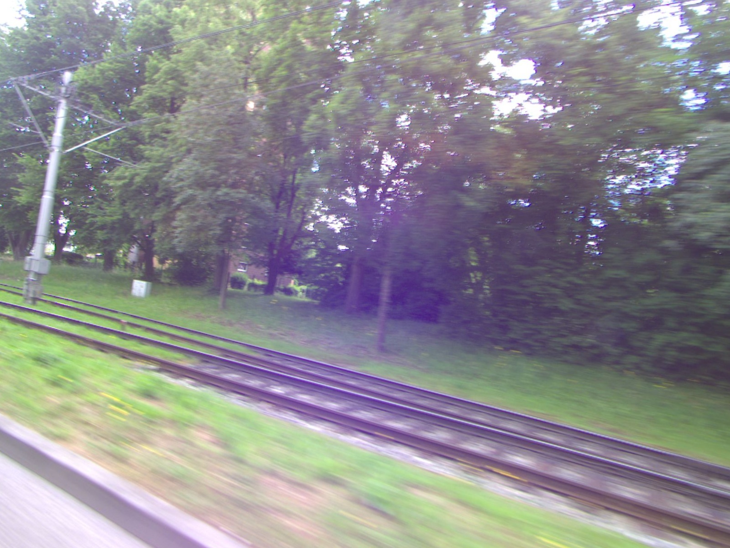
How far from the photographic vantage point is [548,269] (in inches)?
601

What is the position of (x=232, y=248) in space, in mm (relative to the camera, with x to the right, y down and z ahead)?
(-5432, -984, 18240)

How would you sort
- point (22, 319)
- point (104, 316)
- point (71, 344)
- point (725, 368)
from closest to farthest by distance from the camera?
point (71, 344), point (22, 319), point (725, 368), point (104, 316)

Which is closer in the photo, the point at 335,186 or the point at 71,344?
the point at 71,344

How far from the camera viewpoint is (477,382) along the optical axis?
11839mm

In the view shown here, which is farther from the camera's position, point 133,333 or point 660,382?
point 660,382

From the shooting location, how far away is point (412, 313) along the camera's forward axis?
22.4m

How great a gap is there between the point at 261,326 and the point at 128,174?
40.5ft

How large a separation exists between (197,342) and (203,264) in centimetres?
2121

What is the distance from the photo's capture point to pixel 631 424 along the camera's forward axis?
9852mm

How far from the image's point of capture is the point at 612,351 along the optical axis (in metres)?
14.3

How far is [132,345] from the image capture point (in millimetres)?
9993

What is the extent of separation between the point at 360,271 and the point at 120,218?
1401 cm

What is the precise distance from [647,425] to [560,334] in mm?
5203

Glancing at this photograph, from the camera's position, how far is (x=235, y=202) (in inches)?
669

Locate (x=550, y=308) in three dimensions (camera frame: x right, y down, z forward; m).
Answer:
(6.17, 1.14, 15.33)

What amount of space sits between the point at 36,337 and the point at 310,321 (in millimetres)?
11335

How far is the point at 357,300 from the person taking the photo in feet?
69.2

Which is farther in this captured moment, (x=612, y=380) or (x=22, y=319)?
(x=612, y=380)

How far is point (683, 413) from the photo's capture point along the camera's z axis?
11000mm

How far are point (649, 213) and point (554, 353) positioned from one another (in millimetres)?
5102

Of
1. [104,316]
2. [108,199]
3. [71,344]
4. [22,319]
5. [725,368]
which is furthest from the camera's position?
[108,199]

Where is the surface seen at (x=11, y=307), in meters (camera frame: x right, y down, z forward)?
(-11.35, 1.02, 13.94)
